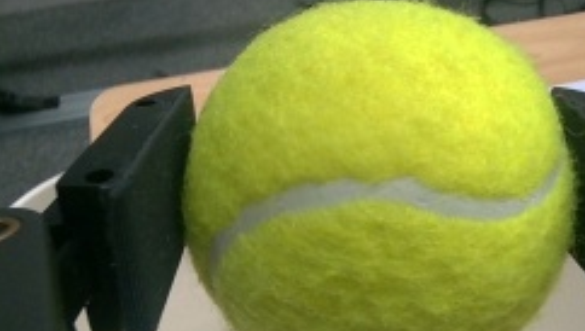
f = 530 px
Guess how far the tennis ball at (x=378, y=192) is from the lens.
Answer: about 7.1 cm
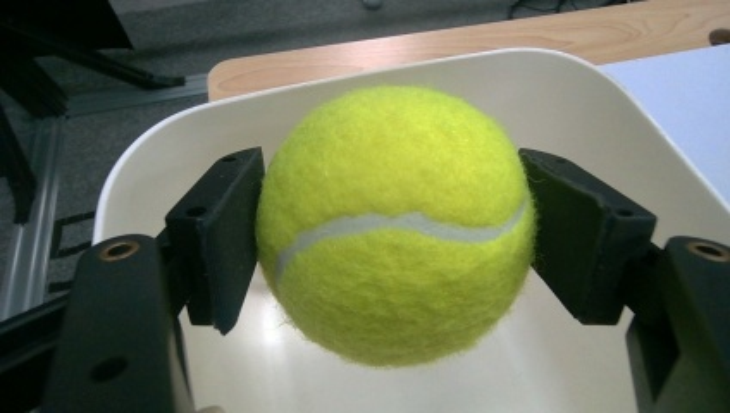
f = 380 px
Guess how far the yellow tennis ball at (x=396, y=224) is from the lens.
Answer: about 7.1 cm
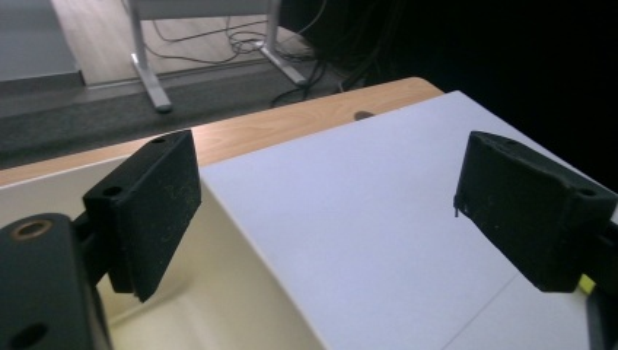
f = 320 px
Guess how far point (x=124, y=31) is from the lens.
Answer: about 193.8 cm
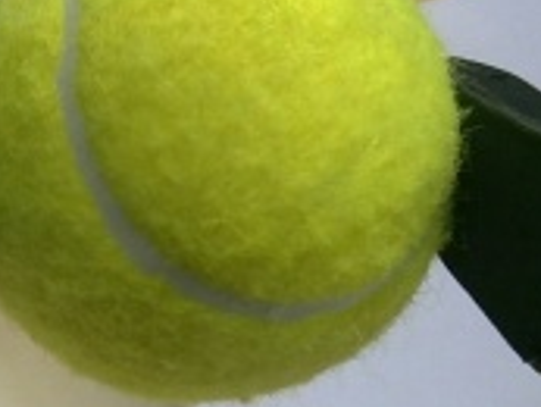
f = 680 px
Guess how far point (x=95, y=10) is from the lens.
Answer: about 6.9 cm
